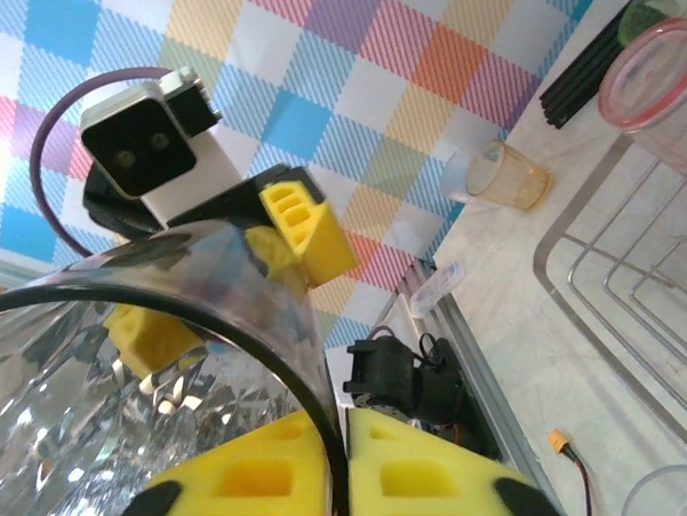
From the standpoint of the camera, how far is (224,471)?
0.216 feet

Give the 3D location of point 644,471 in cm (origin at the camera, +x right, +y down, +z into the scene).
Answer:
(22.6, 16.1, 34.0)

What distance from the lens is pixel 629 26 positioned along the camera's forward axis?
41.1 cm

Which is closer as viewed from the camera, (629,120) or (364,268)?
(629,120)

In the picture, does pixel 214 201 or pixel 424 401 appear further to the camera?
pixel 424 401

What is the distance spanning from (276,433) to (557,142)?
23.30 inches

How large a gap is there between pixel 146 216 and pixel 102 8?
1.564 ft

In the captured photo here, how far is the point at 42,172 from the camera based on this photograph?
69.1cm

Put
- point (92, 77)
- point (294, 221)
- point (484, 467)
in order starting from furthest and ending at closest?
1. point (92, 77)
2. point (294, 221)
3. point (484, 467)

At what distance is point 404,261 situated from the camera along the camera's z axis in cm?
83.3

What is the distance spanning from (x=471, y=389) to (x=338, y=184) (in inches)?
15.03

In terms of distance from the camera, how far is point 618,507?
0.347 meters

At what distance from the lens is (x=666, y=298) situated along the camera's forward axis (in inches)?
14.61

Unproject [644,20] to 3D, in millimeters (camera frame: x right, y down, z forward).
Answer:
(278, -220, 423)

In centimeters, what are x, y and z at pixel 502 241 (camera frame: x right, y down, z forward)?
(21.2, -2.1, 60.4)

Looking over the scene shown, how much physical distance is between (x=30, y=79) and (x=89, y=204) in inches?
19.33

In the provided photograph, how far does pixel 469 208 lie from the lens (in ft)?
2.347

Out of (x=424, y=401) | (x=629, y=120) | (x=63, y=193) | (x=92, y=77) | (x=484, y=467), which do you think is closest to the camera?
(x=484, y=467)

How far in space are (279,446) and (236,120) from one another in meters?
0.674

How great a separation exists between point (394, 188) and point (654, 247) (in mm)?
423

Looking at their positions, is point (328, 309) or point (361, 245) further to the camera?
point (328, 309)

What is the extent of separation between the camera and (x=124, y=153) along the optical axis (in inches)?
8.30

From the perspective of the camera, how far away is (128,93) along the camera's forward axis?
0.212 metres
